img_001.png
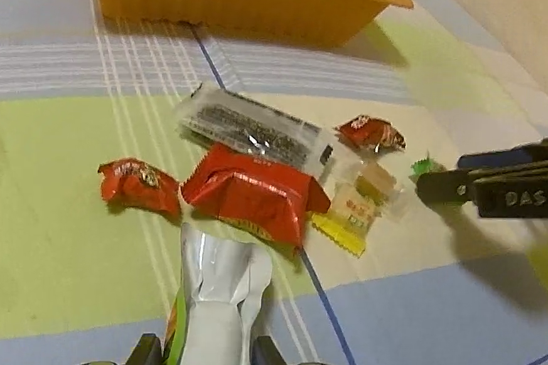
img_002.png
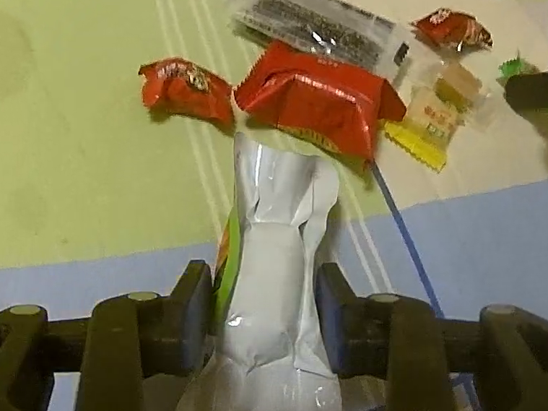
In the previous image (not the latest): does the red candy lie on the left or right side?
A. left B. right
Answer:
A
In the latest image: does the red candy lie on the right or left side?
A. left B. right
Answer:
A
